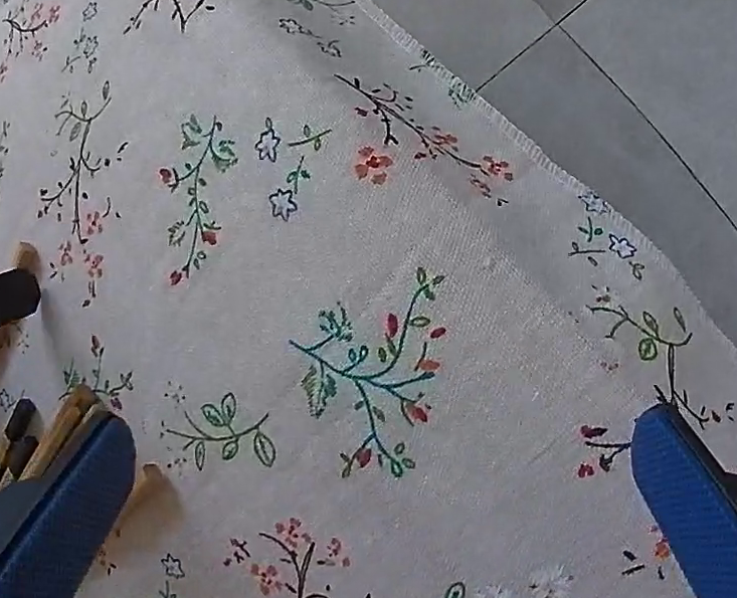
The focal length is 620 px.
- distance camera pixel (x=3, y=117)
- 0.249 metres
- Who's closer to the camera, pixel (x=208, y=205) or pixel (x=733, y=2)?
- Pixel (x=208, y=205)
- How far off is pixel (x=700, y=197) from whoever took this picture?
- 0.357 metres
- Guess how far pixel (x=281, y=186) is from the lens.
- 0.173 metres
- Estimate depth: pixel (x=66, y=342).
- 0.218 metres
